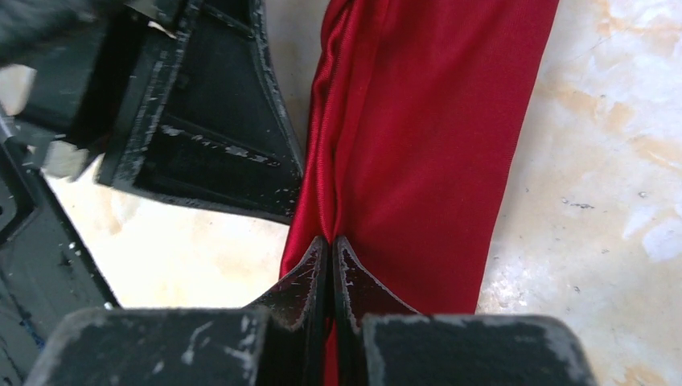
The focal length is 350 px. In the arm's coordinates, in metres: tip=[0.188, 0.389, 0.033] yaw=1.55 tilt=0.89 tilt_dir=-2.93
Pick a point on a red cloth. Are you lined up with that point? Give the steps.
Red cloth: at (425, 76)
Where the gripper would land if lowered vertically: (341, 238)
Offset right in the image ≈ 0.038 m
Offset up in the image ≈ 0.070 m
Image right, in the arm's axes = (cos(yaw), sin(yaw)) = (cos(1.55), sin(1.55)) = (0.021, 1.000)
Image up, in the arm's axes = (-sin(yaw), cos(yaw)) = (-1.000, 0.021)
Move = offset right * image right + offset up * image up = 0.038 * (0.021, 1.000) + 0.070 * (-1.000, 0.021) = (-0.069, 0.039) m
Target = tip + move = (0.188, 0.389) + (-0.069, 0.039) = (0.119, 0.428) m
Distance to move = sqrt((-0.069)^2 + 0.039^2) = 0.079 m
Lined up (within 0.02 m)? 0.079 >= 0.02, so no
